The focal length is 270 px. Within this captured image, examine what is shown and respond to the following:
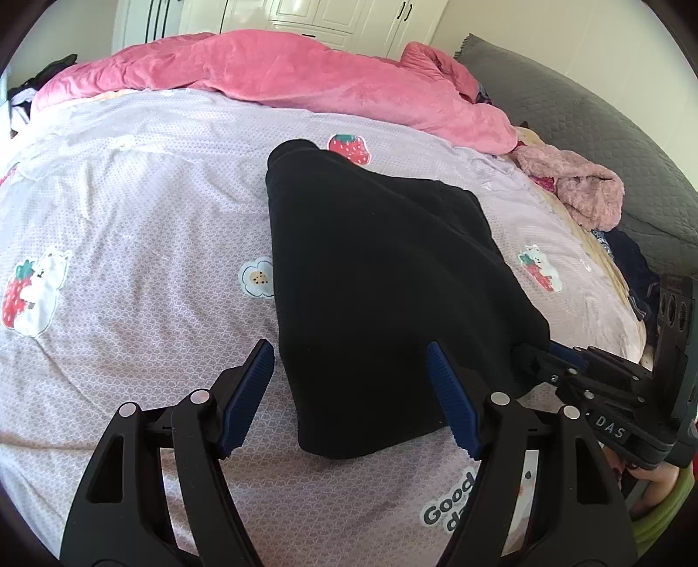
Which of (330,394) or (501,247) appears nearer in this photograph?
(330,394)

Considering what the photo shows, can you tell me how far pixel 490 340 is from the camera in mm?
147

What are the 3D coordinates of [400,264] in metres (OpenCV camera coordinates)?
(0.029, -0.007, 0.146)

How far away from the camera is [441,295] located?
14.2 cm

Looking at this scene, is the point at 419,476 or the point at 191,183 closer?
the point at 419,476

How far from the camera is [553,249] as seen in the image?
374mm

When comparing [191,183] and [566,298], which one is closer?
[191,183]

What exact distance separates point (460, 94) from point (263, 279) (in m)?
1.233

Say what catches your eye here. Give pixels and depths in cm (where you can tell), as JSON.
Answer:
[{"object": "pink duvet", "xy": [306, 74], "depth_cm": 35.9}, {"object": "small black garment", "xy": [375, 271], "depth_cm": 14.2}, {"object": "grey headboard", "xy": [589, 118]}, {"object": "lilac bedsheet", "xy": [131, 210], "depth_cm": 17.9}]

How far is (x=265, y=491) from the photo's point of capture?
0.320 feet

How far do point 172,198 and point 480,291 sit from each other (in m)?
0.266

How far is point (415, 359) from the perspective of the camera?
0.399ft

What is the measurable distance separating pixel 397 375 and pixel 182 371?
12.0 centimetres

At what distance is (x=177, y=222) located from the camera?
191 mm

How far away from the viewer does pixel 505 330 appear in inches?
6.23

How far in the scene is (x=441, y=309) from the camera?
0.137m

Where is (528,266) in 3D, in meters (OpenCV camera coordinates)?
(0.247, -0.016, 0.311)

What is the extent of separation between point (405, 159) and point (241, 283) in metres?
0.307
